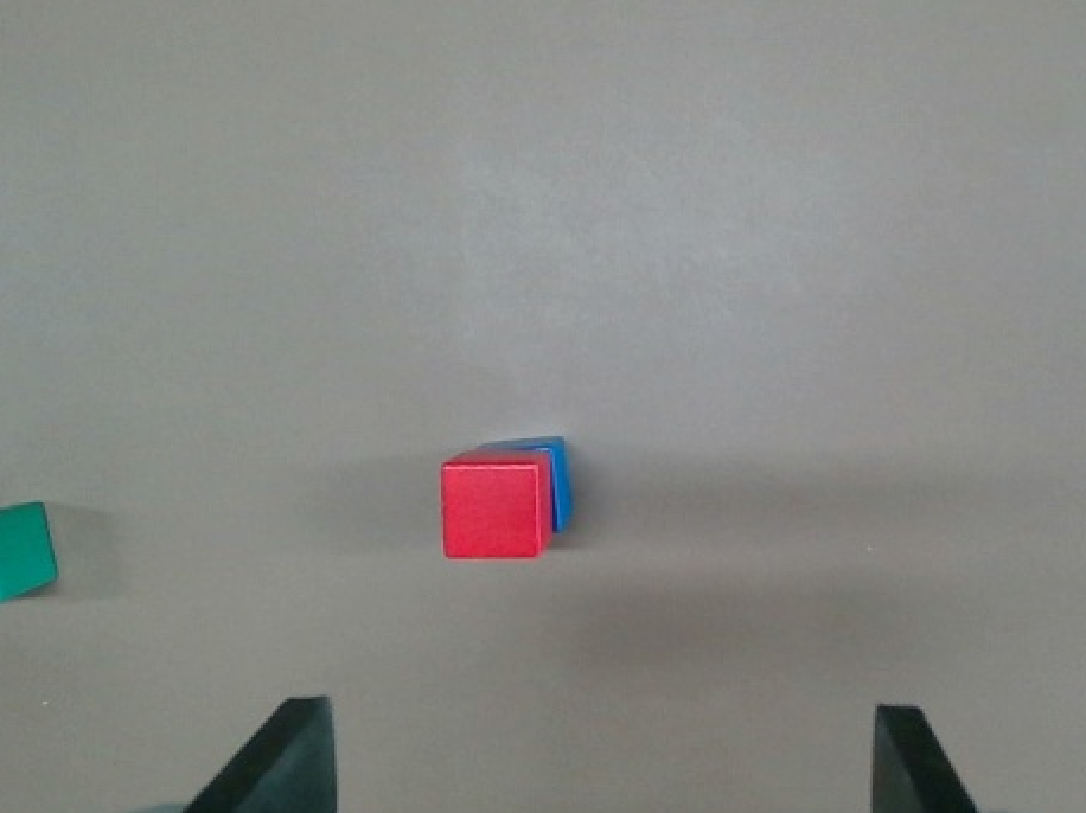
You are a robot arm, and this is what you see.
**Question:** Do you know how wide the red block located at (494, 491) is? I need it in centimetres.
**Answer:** I'd estimate 5 cm.

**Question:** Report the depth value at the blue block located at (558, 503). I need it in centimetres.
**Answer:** Maybe 51 cm.

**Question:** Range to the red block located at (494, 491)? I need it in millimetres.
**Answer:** Roughly 458 mm from the viewpoint.

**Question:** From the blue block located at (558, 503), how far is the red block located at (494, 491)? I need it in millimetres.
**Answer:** They're about 62 mm apart.

